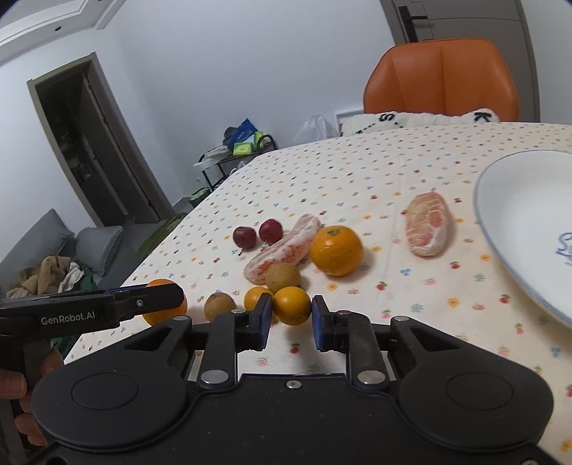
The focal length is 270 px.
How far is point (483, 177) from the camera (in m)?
0.165
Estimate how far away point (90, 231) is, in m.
1.440
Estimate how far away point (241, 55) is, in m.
1.507
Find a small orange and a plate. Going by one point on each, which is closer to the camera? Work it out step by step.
Small orange: at (291, 305), depth ≈ 13.2 cm
Plate: at (515, 200), depth ≈ 16.5 cm
Depths: 13.2 < 16.5
Answer: small orange
